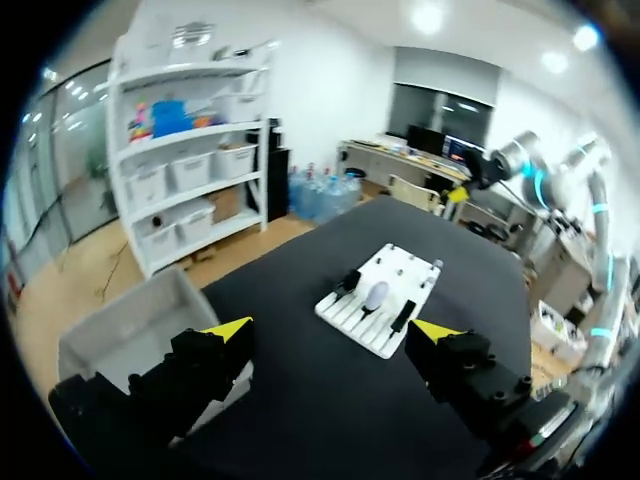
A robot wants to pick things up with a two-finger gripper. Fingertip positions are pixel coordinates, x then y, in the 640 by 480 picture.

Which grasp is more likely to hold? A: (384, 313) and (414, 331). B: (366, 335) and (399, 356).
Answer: A

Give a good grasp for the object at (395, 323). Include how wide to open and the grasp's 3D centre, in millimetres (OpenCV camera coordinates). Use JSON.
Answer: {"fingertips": [[389, 318], [408, 329]], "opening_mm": 40, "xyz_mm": [121, 139, 336]}

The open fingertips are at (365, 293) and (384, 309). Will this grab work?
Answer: Yes

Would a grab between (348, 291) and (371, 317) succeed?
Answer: No

